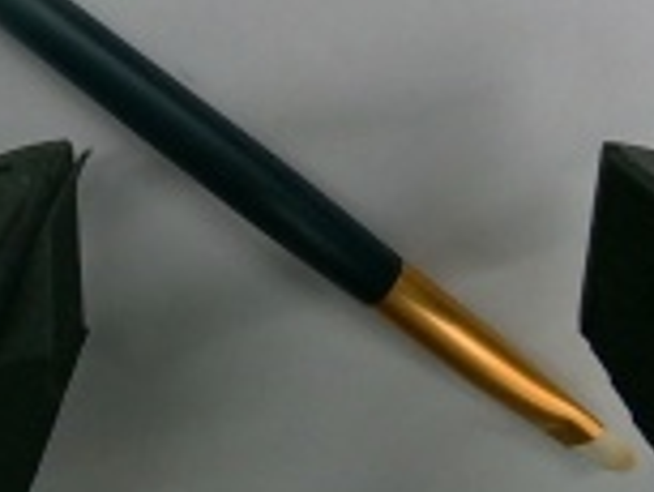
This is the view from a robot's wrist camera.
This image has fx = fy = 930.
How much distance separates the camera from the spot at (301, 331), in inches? 4.6 inches
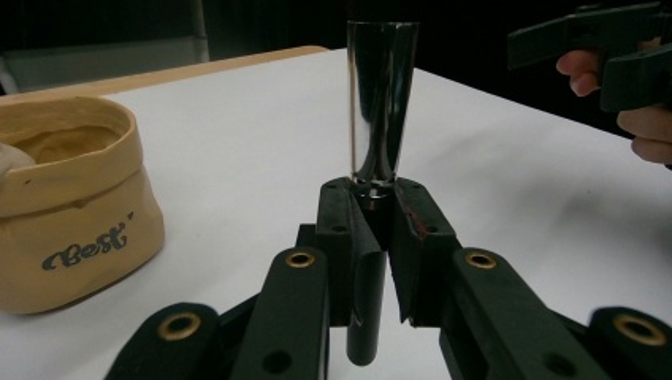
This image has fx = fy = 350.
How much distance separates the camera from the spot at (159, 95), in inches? 14.4 inches
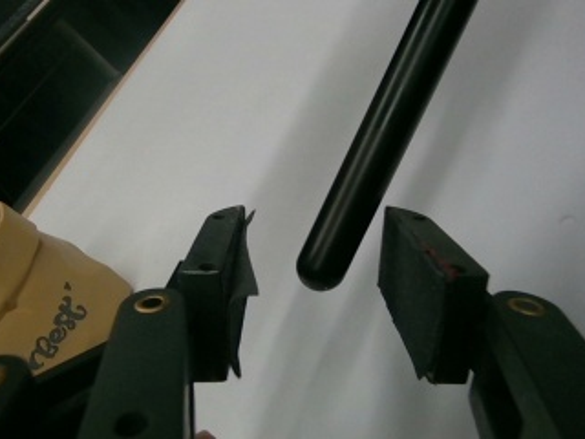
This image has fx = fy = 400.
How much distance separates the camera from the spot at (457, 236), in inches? 5.5 inches
